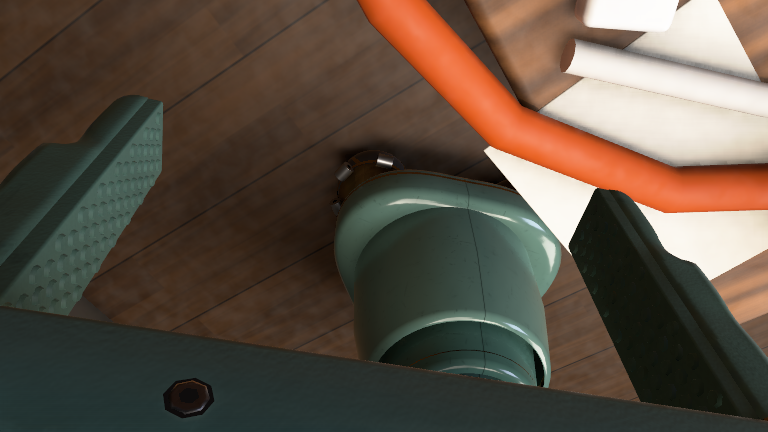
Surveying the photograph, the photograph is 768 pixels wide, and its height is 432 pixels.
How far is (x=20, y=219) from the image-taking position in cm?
9.2

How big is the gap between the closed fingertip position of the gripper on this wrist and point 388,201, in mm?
949

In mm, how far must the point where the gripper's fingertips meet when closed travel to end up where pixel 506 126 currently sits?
357

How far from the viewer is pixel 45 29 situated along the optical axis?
1182 mm

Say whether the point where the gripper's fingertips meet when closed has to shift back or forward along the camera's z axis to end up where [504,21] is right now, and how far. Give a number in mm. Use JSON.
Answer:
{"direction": "forward", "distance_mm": 325}

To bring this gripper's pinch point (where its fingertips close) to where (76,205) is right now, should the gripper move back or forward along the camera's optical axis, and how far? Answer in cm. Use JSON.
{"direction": "back", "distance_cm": 5.3}

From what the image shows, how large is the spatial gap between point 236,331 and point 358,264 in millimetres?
627

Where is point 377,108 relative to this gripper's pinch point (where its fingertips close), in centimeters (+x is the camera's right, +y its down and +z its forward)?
(-1.4, -22.5, 112.3)

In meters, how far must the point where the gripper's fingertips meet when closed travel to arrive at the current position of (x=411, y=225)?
0.93

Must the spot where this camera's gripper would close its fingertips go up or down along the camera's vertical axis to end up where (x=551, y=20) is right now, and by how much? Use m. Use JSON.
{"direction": "up", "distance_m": 0.150}

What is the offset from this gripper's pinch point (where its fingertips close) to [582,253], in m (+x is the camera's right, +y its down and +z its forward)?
(0.053, 0.020, 0.001)

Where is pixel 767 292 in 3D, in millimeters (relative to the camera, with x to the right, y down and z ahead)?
(412, 82, 628)

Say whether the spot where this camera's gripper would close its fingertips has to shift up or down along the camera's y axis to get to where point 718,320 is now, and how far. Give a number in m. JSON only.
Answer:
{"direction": "down", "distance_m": 0.030}

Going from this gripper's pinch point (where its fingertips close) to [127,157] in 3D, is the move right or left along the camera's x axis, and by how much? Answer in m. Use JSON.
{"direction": "left", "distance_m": 0.053}

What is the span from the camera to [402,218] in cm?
111.0

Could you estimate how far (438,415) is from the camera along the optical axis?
6.3 centimetres

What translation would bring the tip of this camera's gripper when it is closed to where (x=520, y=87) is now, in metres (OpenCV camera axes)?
(0.119, -0.102, 0.355)

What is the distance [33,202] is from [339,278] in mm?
1433

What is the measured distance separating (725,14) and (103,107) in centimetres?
119.4

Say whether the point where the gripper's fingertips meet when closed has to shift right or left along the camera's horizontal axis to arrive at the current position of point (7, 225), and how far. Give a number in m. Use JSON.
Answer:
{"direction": "left", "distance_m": 0.058}
